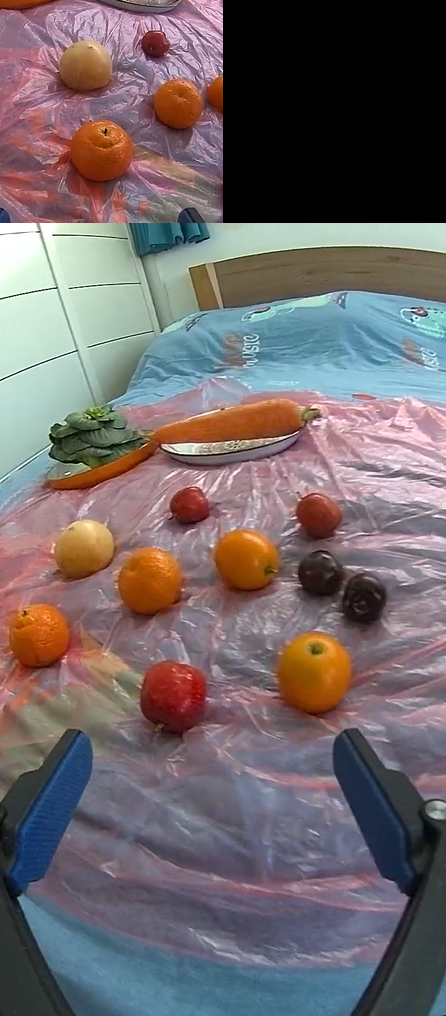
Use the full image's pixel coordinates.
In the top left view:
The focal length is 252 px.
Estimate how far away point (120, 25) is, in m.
0.30
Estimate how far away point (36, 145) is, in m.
0.18
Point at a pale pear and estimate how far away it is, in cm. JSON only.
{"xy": [86, 65], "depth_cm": 21.8}
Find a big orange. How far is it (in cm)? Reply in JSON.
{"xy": [101, 150], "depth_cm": 16.7}
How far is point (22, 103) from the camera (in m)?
0.20
